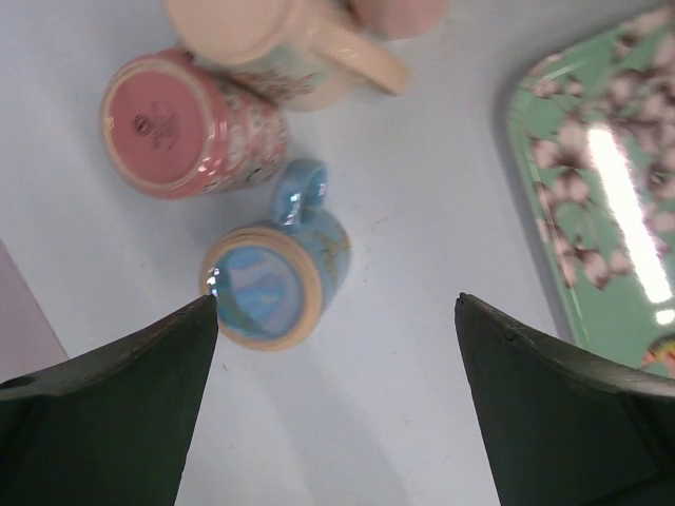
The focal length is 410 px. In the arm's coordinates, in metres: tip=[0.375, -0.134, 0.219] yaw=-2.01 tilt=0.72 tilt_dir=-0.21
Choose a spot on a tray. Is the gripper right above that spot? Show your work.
Tray: pixel (592, 113)
Where the gripper would land: (387, 232)
Offset right in the picture ≈ 0.148 m
Offset up in the picture ≈ 0.090 m
Picture right, in the arm's axes = (cos(yaw), sin(yaw)) = (cos(-2.01), sin(-2.01)) = (-0.425, -0.905)
Picture up, in the arm's axes = (-sin(yaw), cos(yaw)) = (0.905, -0.425)
Move = offset right * picture right + offset up * picture up = 0.148 * (-0.425, -0.905) + 0.090 * (0.905, -0.425) = (0.019, -0.172) m
Target = tip + move = (0.375, -0.134) + (0.019, -0.172) = (0.394, -0.306) m
Distance to move = sqrt(0.019^2 + (-0.172)^2) = 0.173 m
Lined up (within 0.02 m)? 0.173 >= 0.02, so no
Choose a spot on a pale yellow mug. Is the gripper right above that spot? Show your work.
Pale yellow mug: pixel (296, 52)
Where the gripper would land: (387, 232)
Offset right in the picture ≈ -0.038 m
Offset up in the picture ≈ 0.111 m
Picture right, in the arm's axes = (cos(yaw), sin(yaw)) = (cos(-2.01), sin(-2.01)) = (-0.425, -0.905)
Picture up, in the arm's axes = (-sin(yaw), cos(yaw)) = (0.905, -0.425)
Move = offset right * picture right + offset up * picture up = -0.038 * (-0.425, -0.905) + 0.111 * (0.905, -0.425) = (0.117, -0.013) m
Target = tip + move = (0.375, -0.134) + (0.117, -0.013) = (0.492, -0.147) m
Distance to move = sqrt(0.117^2 + (-0.013)^2) = 0.118 m
Lined up (within 0.02 m)? 0.118 >= 0.02, so no
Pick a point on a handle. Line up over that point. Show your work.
Handle: pixel (301, 192)
Where the gripper would land: (387, 232)
Offset right in the picture ≈ -0.047 m
Offset up in the picture ≈ 0.036 m
Picture right, in the arm's axes = (cos(yaw), sin(yaw)) = (cos(-2.01), sin(-2.01)) = (-0.425, -0.905)
Picture up, in the arm's axes = (-sin(yaw), cos(yaw)) = (0.905, -0.425)
Move = offset right * picture right + offset up * picture up = -0.047 * (-0.425, -0.905) + 0.036 * (0.905, -0.425) = (0.053, 0.027) m
Target = tip + move = (0.375, -0.134) + (0.053, 0.027) = (0.428, -0.107) m
Distance to move = sqrt(0.053^2 + 0.027^2) = 0.059 m
Lined up before moving (within 0.02 m)? 0.059 >= 0.02, so no
